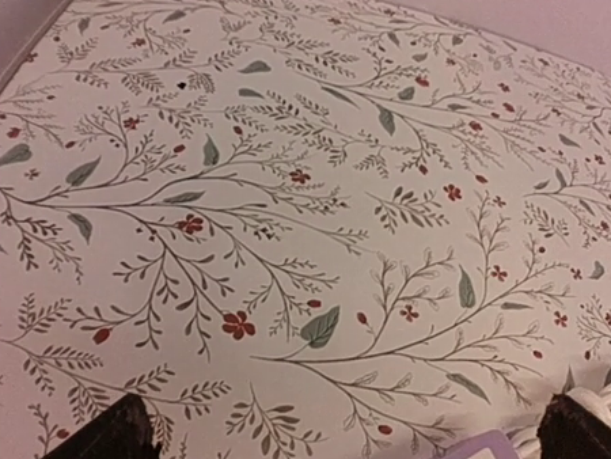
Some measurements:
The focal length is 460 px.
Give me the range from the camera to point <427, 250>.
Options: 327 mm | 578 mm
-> 327 mm
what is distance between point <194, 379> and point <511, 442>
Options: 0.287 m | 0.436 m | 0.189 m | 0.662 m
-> 0.189 m
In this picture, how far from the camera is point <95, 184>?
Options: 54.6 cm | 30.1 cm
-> 30.1 cm
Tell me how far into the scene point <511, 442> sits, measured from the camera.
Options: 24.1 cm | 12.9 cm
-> 24.1 cm
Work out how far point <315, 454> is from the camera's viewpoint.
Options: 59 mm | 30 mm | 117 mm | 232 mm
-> 232 mm
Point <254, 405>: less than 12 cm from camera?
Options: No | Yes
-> No
